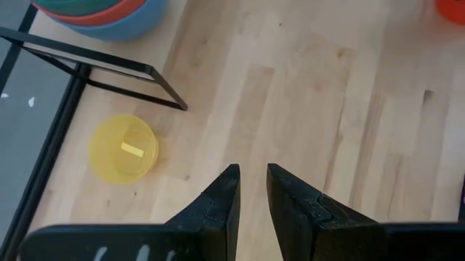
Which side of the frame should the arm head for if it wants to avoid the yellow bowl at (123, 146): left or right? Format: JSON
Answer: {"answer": "right"}
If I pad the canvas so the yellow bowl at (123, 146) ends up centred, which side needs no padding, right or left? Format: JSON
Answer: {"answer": "right"}
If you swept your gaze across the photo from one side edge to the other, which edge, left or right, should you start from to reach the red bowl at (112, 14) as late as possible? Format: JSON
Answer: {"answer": "right"}
